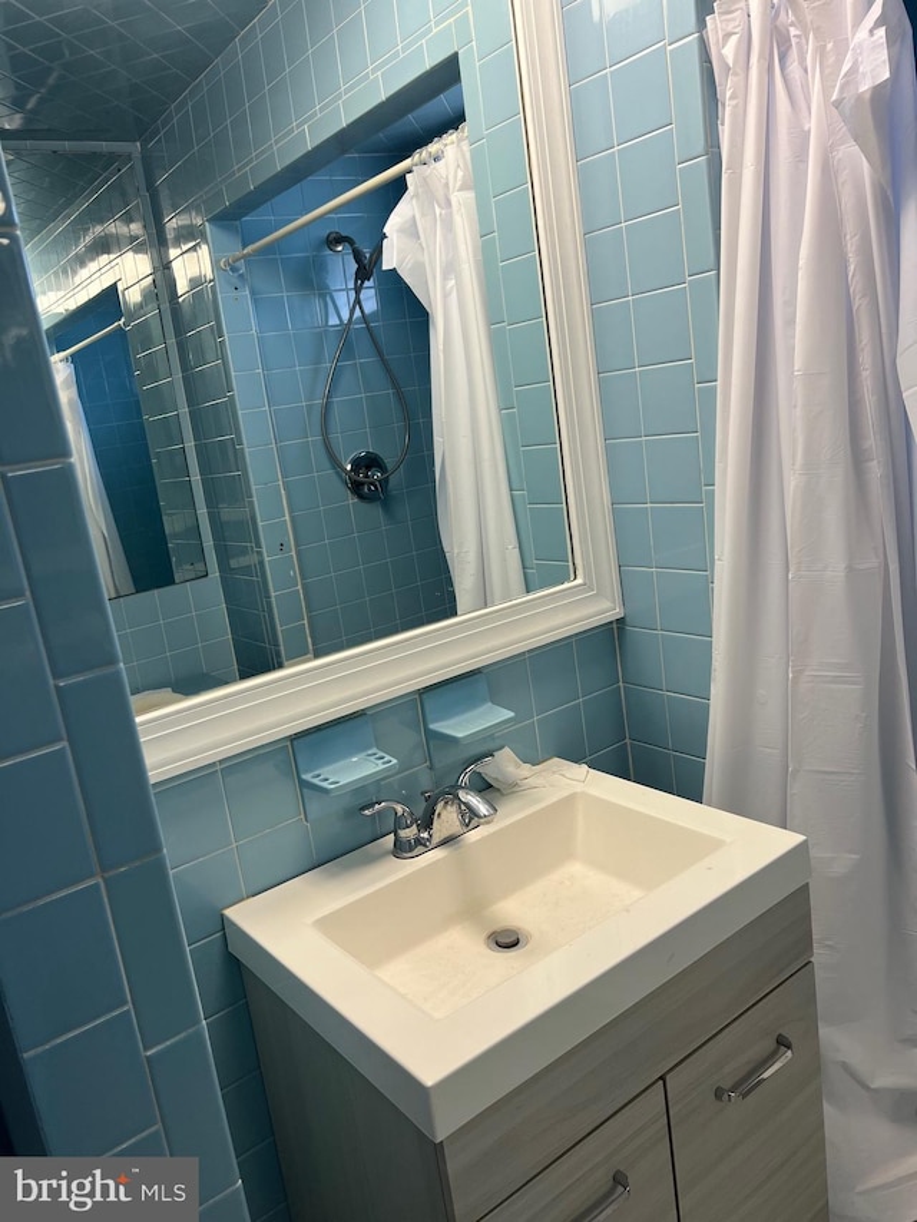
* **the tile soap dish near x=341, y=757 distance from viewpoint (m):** 1.5
